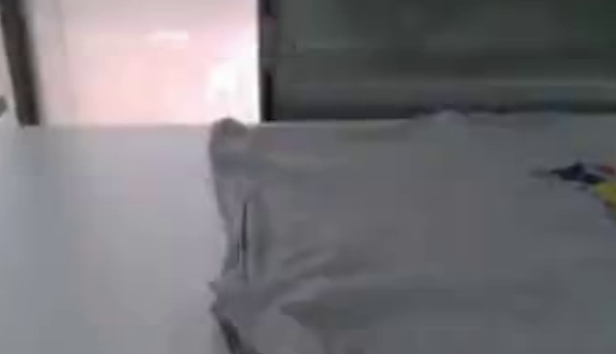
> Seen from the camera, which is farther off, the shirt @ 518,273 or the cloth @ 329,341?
shirt
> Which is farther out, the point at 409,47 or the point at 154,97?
point at 154,97
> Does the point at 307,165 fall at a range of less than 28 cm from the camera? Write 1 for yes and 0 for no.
0
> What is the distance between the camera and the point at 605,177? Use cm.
49.8
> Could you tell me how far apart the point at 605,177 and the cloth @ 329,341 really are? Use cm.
32.3
